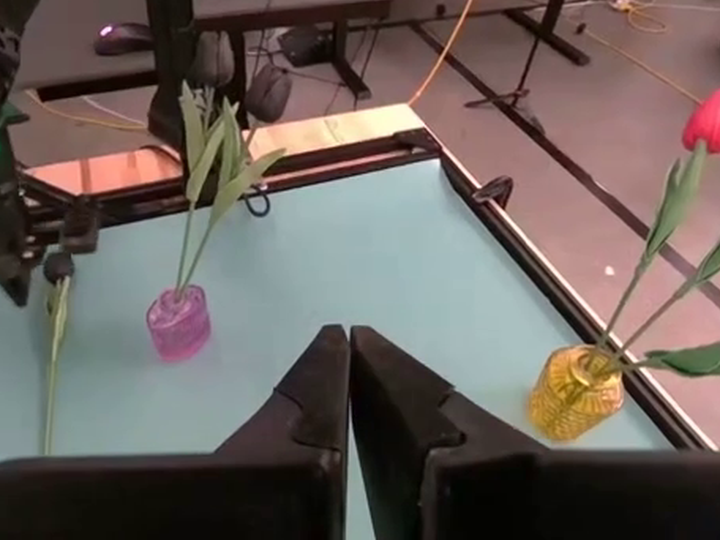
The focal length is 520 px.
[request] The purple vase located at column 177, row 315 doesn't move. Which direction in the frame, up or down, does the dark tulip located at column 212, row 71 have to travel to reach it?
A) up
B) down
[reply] B
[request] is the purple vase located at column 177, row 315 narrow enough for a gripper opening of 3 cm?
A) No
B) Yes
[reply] A
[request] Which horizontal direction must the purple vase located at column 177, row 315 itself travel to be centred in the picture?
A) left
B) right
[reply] B
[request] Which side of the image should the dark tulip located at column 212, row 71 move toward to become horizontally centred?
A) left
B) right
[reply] B
